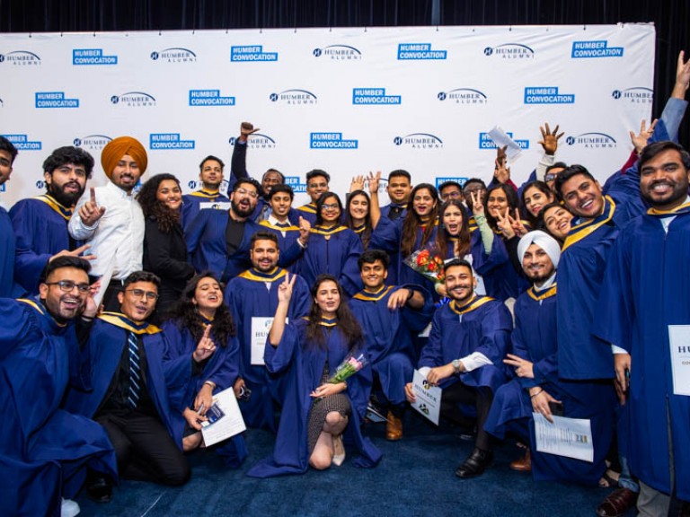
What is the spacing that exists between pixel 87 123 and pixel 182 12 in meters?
2.03

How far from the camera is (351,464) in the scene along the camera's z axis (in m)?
4.12

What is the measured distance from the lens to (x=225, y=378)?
14.0ft

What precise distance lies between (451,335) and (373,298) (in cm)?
75

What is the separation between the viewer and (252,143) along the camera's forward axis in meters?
7.41

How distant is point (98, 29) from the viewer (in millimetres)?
8023

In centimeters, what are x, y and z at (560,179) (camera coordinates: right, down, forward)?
(144, -53, 379)

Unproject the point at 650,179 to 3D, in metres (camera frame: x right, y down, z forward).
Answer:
(1.57, -0.41, 2.93)

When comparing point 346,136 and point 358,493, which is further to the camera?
point 346,136

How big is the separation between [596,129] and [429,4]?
2.77 m

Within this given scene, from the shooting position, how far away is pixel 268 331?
15.2 ft

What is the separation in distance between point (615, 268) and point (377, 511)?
6.47 feet

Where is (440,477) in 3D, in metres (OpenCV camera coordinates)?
(0.65, 1.50, 3.87)

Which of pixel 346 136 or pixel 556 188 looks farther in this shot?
pixel 346 136

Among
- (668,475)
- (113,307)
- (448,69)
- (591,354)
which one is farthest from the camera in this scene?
(448,69)

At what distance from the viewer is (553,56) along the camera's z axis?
710 cm

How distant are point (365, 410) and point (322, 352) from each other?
0.56 metres

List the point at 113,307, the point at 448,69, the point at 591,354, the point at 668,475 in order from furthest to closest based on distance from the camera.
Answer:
the point at 448,69 → the point at 113,307 → the point at 591,354 → the point at 668,475

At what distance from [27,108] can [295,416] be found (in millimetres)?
6241

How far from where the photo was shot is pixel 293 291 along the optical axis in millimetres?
4938

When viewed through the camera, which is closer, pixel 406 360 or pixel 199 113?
pixel 406 360

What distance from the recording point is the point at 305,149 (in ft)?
24.1

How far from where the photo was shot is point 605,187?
5.03 meters
